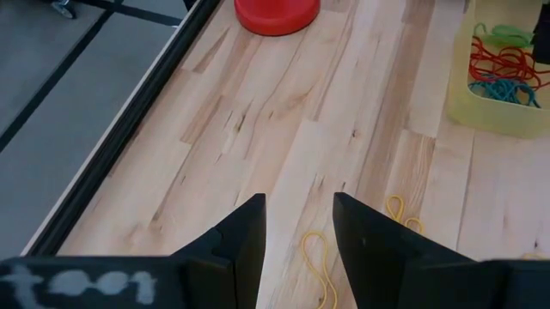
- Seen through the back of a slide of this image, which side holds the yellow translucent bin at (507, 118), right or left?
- left
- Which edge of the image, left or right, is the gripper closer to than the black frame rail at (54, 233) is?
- right
